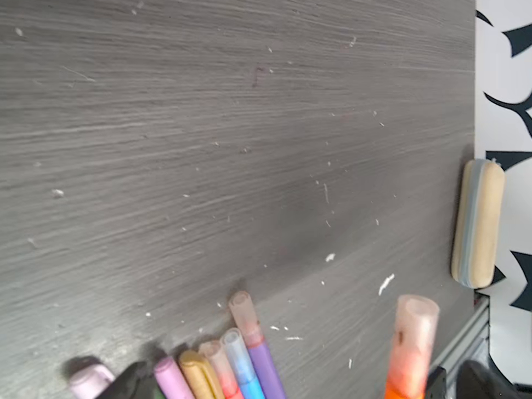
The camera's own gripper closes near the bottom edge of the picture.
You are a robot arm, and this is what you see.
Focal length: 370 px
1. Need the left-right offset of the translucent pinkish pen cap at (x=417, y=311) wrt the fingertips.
The left/right displacement of the translucent pinkish pen cap at (x=417, y=311) relative to the tool tip is 4.5 cm right.
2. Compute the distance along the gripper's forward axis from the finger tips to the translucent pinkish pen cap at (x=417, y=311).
The remaining forward travel before the fingers are even with the translucent pinkish pen cap at (x=417, y=311) is 4.1 cm.
